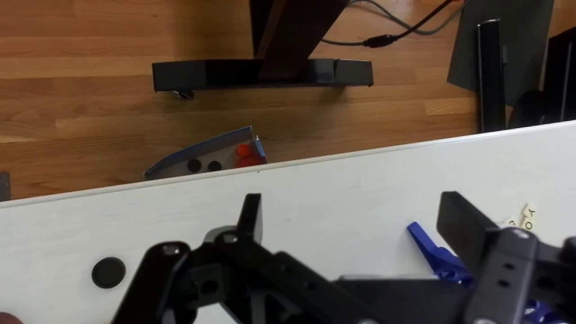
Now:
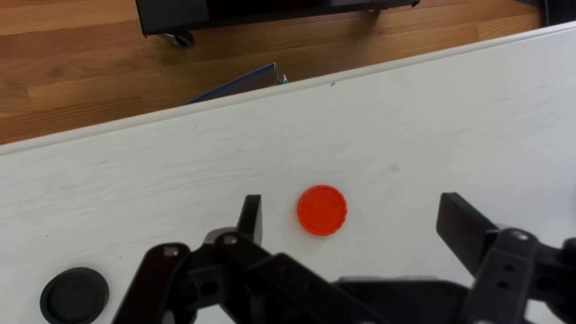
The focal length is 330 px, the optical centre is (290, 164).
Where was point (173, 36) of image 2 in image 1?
[177, 92]
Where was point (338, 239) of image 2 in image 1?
hidden
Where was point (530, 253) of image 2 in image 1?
on the gripper
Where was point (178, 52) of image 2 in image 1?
[180, 102]
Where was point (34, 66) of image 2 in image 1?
[64, 103]
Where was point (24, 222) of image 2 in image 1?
[88, 231]
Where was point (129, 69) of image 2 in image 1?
[139, 113]
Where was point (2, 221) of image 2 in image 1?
[78, 229]
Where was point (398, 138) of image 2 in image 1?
[291, 203]
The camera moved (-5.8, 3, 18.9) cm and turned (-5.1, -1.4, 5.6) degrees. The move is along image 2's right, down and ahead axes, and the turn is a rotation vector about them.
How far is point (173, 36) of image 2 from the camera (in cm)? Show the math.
Match in image 1: (177, 92)
Lens distortion: small
Corrected for the turn = (177, 92) rotated by (5.1, 1.4, -5.6) degrees = (176, 73)
Disparity in y = 73 - 36 = 37 px
Pixels from centre = 73 - 164 = -91 px
Depth = (focal length × move down - pixels from centre × move ahead) / disparity = (330 × 3 - (-91) × 18.9) / 37 = (990 - (-1719.9)) / 37 = 2709.9 / 37 = 73.2 cm
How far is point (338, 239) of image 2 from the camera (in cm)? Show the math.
Match in image 1: hidden, so can't triangulate
Depth ≈ 21.4 cm
